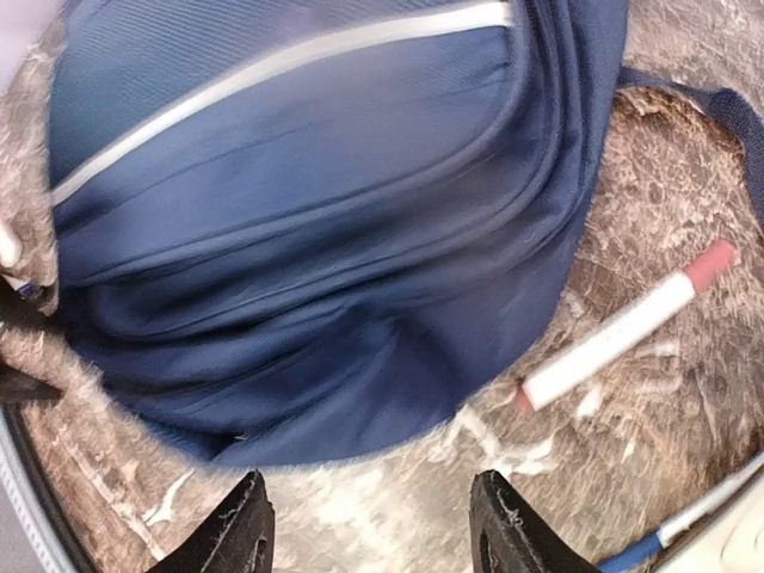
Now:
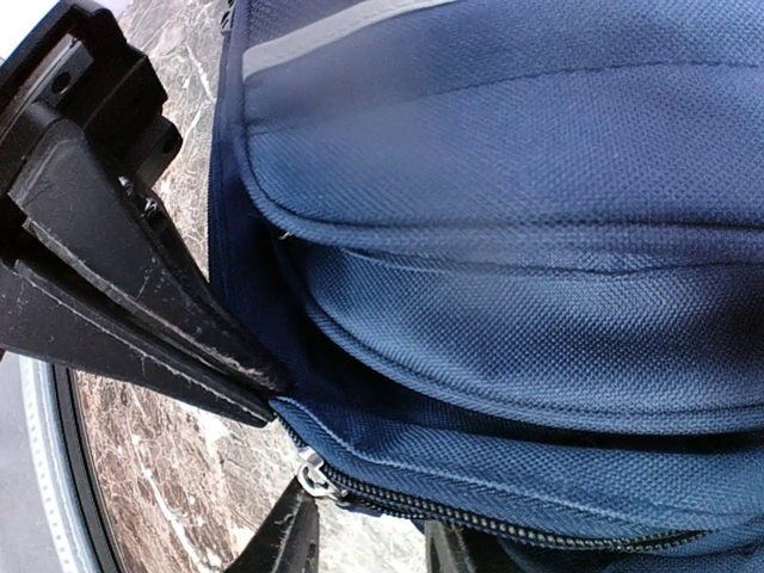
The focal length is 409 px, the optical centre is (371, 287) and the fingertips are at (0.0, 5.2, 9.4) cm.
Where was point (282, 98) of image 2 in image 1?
[74, 213]
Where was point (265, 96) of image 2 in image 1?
[63, 215]
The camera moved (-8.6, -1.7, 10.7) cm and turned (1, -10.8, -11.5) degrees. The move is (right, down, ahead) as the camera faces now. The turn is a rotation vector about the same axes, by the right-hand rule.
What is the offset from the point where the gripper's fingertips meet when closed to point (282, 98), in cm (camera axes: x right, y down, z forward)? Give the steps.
Same point in image 1: (74, 213)
Lens distortion: too large to triangulate
Depth by eye ~ 8.6 cm
Right of the camera ~ -2.0 cm
Down from the camera ~ -4.3 cm
Offset = (right, down, depth) - fingertips = (-2.0, -4.3, 8.6) - (0.0, 5.2, 9.4) = (-2.0, -9.5, -0.8) cm
Between the fingers? no
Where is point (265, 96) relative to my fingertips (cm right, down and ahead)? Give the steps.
Same point in image 1: (63, 215)
Lens distortion: too large to triangulate
Depth by eye ~ 8.8 cm
Right of the camera ~ -2.5 cm
Down from the camera ~ -4.6 cm
Offset = (right, down, depth) - fingertips = (-2.5, -4.6, 8.8) - (0.0, 5.2, 9.4) = (-2.5, -9.8, -0.6) cm
Between the fingers? no
